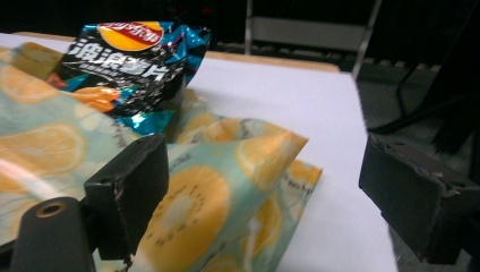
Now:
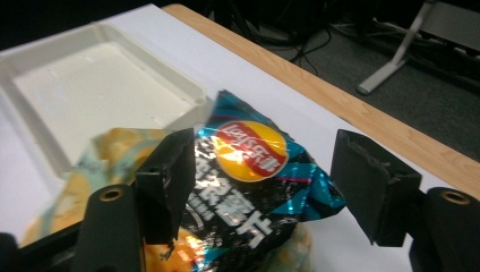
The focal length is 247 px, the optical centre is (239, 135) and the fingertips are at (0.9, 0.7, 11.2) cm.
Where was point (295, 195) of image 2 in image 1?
[177, 49]
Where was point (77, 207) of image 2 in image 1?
out of view
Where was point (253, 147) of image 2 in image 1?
[133, 28]
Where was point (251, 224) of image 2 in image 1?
[152, 71]
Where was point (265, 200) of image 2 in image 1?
[157, 58]
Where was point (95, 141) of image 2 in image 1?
out of view
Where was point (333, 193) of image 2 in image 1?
[200, 37]
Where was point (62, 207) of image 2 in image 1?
out of view
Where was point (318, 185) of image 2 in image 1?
[188, 37]
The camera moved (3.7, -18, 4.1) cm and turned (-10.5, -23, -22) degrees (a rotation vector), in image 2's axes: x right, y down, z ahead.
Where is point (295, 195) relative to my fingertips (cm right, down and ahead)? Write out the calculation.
In image 1: (177, 49)
Lens distortion: small
Without the rotation = (177, 49) rotated by (10.5, 23, 22) degrees = (325, -6)
Parallax in y = -6 - 195 = -201 px
Pixels from centre = -6 - 135 = -141 px
Depth = (focal length * move down - pixels from centre * move ahead) / parallax = (247 * (-18) - (-141) * 4.1) / (-201) = (-4446 - (-578.1)) / (-201) = -3867.9 / (-201) = 19.2 cm
Right of the camera = (x - centre x) * depth / focal length = (295 - 239) * 19.2 / 247 = 4.4 cm
Down from the camera = (y - centre y) * depth / focal length = (195 - 135) * 19.2 / 247 = 4.7 cm
Offset = (right, down, depth) - fingertips = (4.4, 4.7, 19.2) - (0.9, 0.7, 11.2) = (3.5, 4.0, 8.0) cm
Between the fingers? no
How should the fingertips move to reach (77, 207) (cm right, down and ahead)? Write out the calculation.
In image 1: out of view, so can't triangulate
Depth ≈ 17.3 cm
Right of the camera ≈ -11.5 cm
Down from the camera ≈ 5.1 cm
Offset = (right, down, depth) - fingertips = (-11.5, 5.1, 17.3) - (0.9, 0.7, 11.2) = (-12.4, 4.4, 6.1) cm
Between the fingers? no
